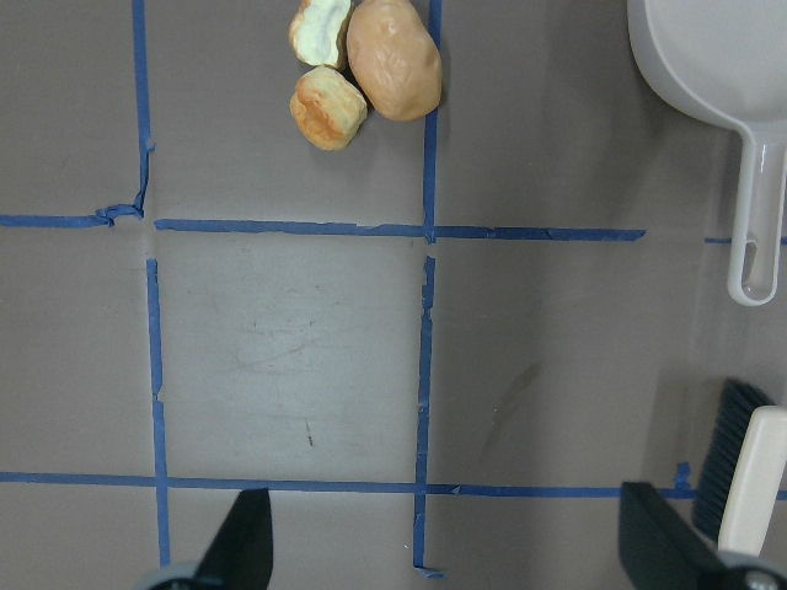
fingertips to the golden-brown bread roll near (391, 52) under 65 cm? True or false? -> True.
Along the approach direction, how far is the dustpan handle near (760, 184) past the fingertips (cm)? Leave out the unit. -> 27.2
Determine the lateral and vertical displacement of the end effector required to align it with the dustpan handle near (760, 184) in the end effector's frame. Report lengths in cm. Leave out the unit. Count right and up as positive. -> [+25.2, +11.0]
